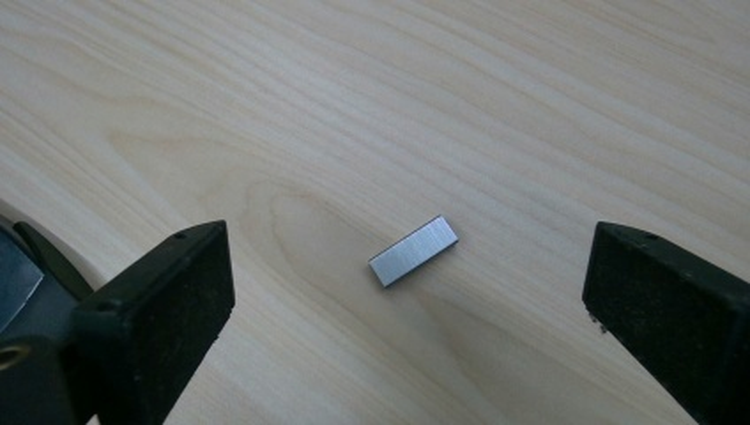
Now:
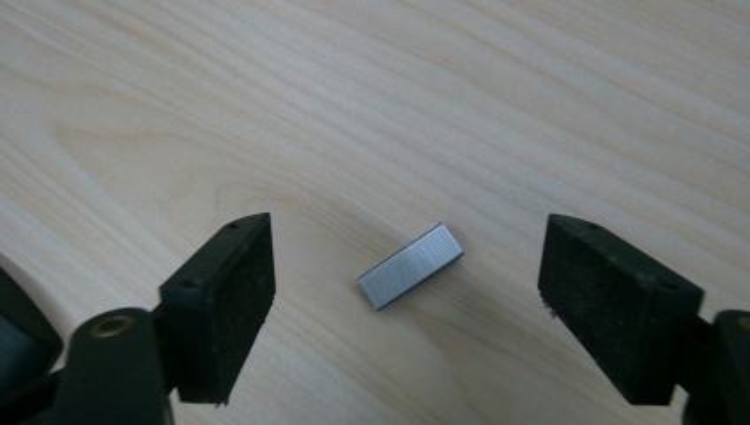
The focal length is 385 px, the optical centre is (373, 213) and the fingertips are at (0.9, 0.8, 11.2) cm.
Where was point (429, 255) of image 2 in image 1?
[429, 242]
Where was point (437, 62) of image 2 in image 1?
[437, 84]
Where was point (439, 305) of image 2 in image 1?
[436, 285]
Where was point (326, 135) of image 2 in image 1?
[342, 142]
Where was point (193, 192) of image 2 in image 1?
[227, 188]
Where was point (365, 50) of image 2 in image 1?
[377, 73]
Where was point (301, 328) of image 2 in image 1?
[319, 305]
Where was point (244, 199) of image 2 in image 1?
[271, 195]
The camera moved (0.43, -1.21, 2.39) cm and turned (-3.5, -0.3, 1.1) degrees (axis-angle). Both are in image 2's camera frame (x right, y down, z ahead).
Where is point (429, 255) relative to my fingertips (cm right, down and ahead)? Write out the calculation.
Match in image 1: (429, 242)
Lens distortion: small
With the camera's turn undone = (429, 242) rotated by (3.5, 0.3, -1.1) degrees = (431, 217)
Disparity in y = 217 − 255 = -38 px
Pixels from centre = 217 − 213 = 4 px
Depth = (focal length × move down − pixels from centre × move ahead) ÷ disparity = (385 × (-1.21) − 4 × 2.39) ÷ (-38) = (-465.85 − 9.56) ÷ (-38) = -475.41 ÷ (-38) = 12.5 cm
Right of the camera = (x − centre x) × depth ÷ focal length = (429 − 373) × 12.5 ÷ 385 = 1.8 cm
Down from the camera = (y − centre y) × depth ÷ focal length = (255 − 213) × 12.5 ÷ 385 = 1.4 cm
From the fingertips = (right, down, depth) − fingertips = (1.8, 1.4, 12.5) − (0.9, 0.8, 11.2) = (0.9, 0.6, 1.3) cm
Between the fingers? maybe
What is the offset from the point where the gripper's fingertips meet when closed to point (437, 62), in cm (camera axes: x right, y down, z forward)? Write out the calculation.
Match in image 1: (437, 84)
Lens distortion: small
With the camera's turn undone = (437, 84) rotated by (3.5, 0.3, -1.1) degrees = (438, 56)
Disparity in y = 56 − 62 = -6 px, too small to triangulate
Depth ≈ 14.7 cm
Right of the camera = (x − centre x) × depth ÷ focal length = (437 − 373) × 14.7 ÷ 385 = 2.4 cm
Down from the camera = (y − centre y) × depth ÷ focal length = (62 − 213) × 14.7 ÷ 385 = -5.8 cm
From the fingertips = (right, down, depth) − fingertips = (2.4, -5.8, 14.7) − (0.9, 0.8, 11.2) = (1.5, -6.6, 3.5) cm
Between the fingers? no
